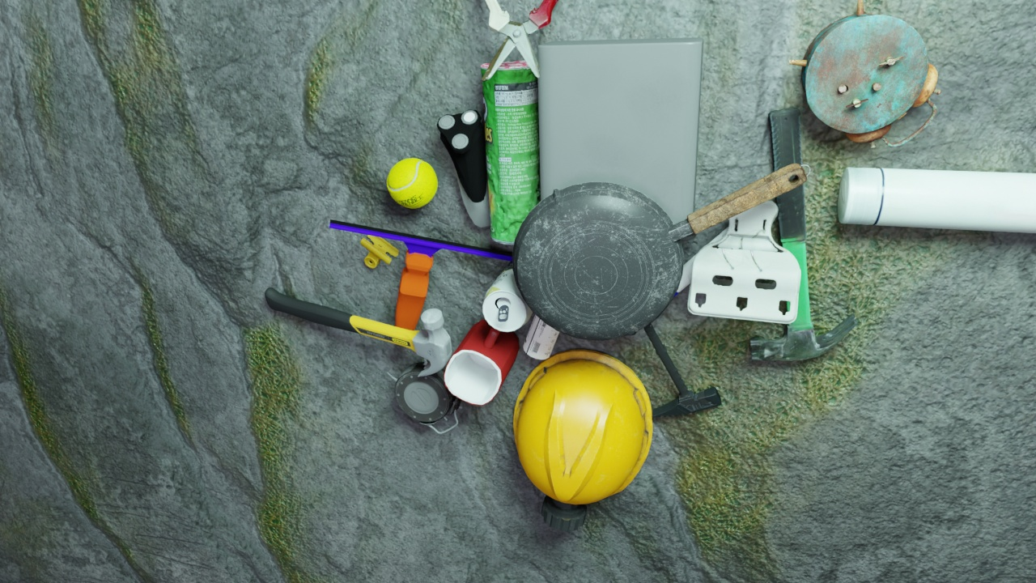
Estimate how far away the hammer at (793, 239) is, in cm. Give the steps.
Edges: (798, 109), (776, 360)
Real size parallel to the image plane ~ 30.9 cm
Size in the image = sqrt((798 - 776)**2 + (360 - 109)**2) = 252 px
Focal length ~ 740 px
Depth = focal length * real size / size in the image = 740 * 30.9 / 252 = 90.7 cm
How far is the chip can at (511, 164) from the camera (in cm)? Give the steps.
Edges: (506, 62), (513, 242)
Real size parallel to the image plane ~ 22.6 cm
Size in the image = sqrt((513 - 506)**2 + (242 - 62)**2) = 180 px
Depth = focal length * real size / size in the image = 740 * 22.6 / 180 = 92.9 cm
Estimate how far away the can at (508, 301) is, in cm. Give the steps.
Edges: (497, 277), (520, 328)
Real size parallel to the image plane ~ 7.4 cm
Size in the image = sqrt((520 - 497)**2 + (328 - 277)**2) = 56 px
Depth = focal length * real size / size in the image = 740 * 7.4 / 56 = 97.8 cm
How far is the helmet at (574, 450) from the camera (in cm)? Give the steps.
Edges: (572, 349), (572, 529)
Real size parallel to the image plane ~ 25.4 cm
Size in the image = 529 - 349 = 180 px
Depth = focal length * real size / size in the image = 740 * 25.4 / 180 = 104.4 cm
